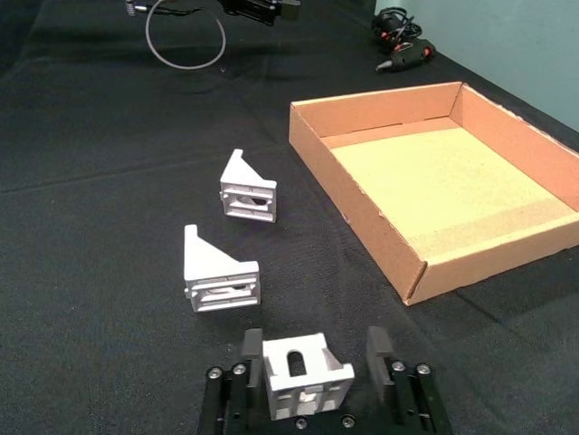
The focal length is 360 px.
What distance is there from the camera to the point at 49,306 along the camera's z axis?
20.7cm

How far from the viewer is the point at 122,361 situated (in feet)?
0.615

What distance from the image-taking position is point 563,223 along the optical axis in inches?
9.00

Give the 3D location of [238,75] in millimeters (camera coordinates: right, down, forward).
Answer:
(-64, -181, 451)

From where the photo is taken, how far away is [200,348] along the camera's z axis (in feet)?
0.641

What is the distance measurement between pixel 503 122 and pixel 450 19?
2.204ft

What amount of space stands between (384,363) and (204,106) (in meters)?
0.333

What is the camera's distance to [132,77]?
0.429m

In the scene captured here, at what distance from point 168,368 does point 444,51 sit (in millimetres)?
986

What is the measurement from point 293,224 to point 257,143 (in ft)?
0.370

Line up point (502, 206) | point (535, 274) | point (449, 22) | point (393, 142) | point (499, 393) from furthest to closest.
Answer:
1. point (449, 22)
2. point (393, 142)
3. point (502, 206)
4. point (535, 274)
5. point (499, 393)

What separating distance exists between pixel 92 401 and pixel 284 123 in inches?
11.48

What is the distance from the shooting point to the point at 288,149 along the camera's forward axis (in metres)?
0.341

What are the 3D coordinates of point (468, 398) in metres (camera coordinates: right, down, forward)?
(0.094, 0.094, 0.185)

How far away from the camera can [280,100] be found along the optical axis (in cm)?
41.1

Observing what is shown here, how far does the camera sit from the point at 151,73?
1.440 feet

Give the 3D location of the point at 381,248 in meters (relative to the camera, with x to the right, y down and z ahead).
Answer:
(0.061, 0.020, 0.235)

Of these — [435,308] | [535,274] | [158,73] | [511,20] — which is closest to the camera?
[435,308]

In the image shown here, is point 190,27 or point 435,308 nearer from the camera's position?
point 435,308

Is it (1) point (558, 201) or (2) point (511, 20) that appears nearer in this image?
(1) point (558, 201)

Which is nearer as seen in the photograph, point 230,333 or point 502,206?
point 230,333

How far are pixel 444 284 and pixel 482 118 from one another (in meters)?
0.227

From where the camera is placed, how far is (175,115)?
37.2cm
